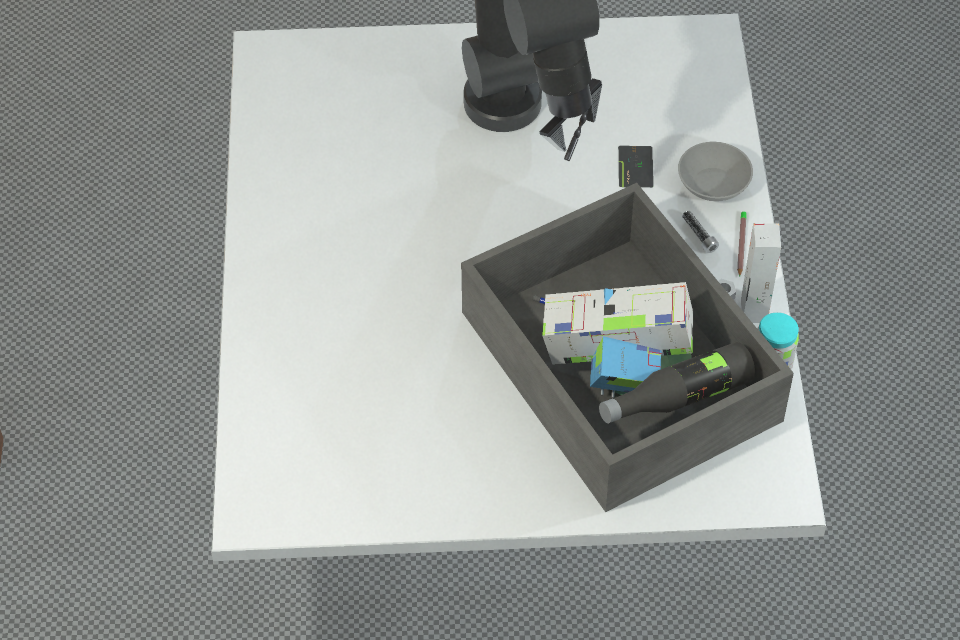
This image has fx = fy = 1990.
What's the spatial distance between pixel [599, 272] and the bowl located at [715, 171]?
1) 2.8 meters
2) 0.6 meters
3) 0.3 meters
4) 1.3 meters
3)
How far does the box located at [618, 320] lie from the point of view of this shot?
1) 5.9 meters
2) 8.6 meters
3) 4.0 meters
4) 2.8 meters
4)
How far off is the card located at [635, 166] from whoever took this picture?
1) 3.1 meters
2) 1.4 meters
1)
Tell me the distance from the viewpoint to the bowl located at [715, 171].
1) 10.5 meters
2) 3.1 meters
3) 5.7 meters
2)
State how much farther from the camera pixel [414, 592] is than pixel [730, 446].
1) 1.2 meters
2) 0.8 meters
2)
